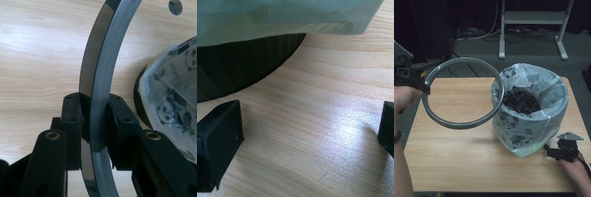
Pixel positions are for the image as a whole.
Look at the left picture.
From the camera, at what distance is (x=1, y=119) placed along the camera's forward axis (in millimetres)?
340

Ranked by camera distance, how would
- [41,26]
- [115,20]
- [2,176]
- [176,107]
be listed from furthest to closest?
[41,26] → [176,107] → [115,20] → [2,176]

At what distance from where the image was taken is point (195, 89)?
11.43 inches

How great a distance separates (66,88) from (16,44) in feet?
0.471

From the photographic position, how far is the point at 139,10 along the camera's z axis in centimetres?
48.9

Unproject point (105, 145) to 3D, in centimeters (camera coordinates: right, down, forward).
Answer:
(0.3, 2.5, 9.6)

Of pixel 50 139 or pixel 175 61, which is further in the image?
pixel 175 61

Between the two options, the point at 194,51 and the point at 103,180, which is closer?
the point at 103,180

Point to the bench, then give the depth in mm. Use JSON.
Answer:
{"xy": [7, 74], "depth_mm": 348}

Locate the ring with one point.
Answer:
(101,82)

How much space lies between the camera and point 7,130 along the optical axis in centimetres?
34.4

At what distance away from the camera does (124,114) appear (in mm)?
85

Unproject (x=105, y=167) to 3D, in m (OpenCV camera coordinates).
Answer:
(0.003, 0.037, 0.096)

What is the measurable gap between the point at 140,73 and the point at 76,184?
31.7 centimetres

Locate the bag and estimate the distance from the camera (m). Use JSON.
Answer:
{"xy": [195, 89], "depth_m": 0.290}

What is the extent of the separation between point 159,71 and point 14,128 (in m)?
0.317

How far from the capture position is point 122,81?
461 millimetres

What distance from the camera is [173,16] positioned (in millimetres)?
535

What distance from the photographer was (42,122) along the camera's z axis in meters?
0.375

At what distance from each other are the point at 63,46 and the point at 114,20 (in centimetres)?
33.8
